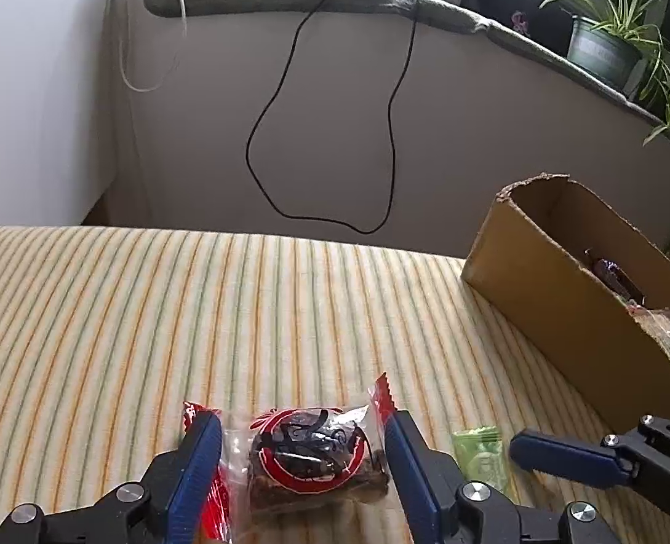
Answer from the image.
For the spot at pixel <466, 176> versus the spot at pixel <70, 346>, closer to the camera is the spot at pixel <70, 346>.
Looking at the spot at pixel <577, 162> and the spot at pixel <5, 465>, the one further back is the spot at pixel <577, 162>.
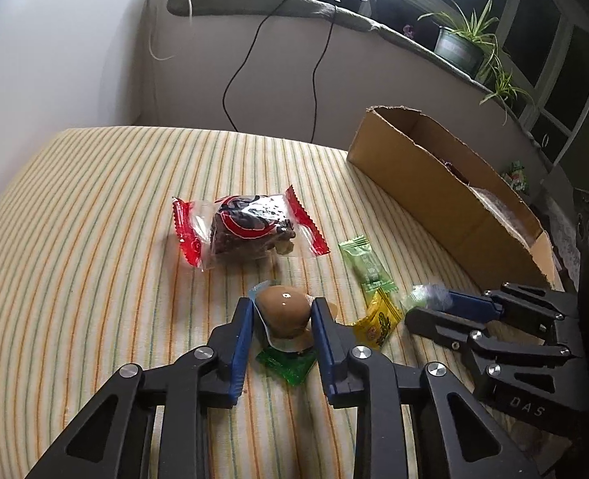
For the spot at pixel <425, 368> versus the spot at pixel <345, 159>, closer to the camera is the spot at pixel <425, 368>.
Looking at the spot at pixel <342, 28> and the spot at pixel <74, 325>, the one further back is the spot at pixel <342, 28>.
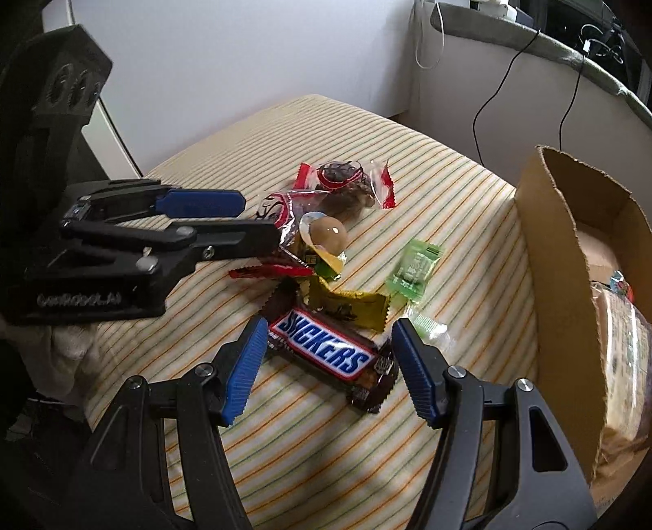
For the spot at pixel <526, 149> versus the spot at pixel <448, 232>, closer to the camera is the spot at pixel <448, 232>.
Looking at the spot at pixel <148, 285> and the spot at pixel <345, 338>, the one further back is the spot at pixel <345, 338>.
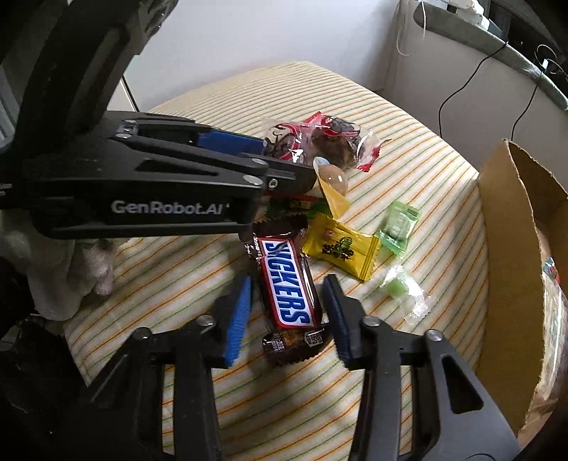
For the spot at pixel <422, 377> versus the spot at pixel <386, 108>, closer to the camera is the spot at pixel <422, 377>.
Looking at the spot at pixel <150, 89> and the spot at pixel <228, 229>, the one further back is the spot at pixel <150, 89>.
